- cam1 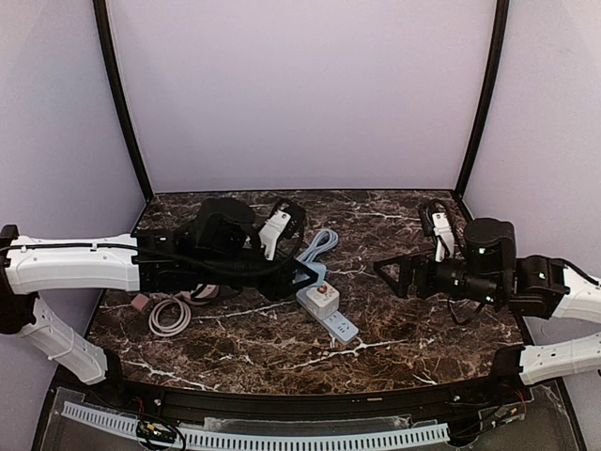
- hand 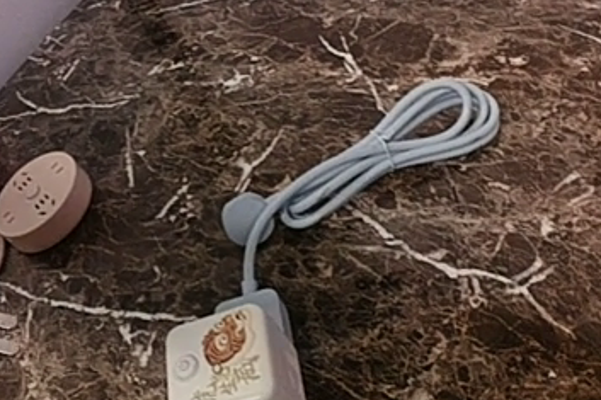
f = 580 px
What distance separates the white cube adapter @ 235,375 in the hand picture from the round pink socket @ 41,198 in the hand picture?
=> approx. 31.8 centimetres
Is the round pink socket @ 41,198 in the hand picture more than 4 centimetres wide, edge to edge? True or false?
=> true
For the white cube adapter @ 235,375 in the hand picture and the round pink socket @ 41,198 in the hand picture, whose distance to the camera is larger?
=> the round pink socket
